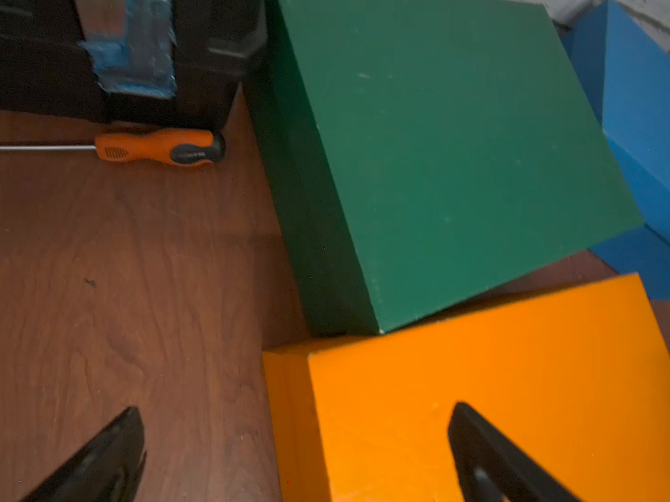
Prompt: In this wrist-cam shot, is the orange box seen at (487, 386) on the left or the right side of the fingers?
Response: right

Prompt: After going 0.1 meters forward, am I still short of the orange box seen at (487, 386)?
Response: No.

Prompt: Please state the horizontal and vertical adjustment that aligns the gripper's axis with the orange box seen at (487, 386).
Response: 0.123 meters to the right and 0.089 meters down.

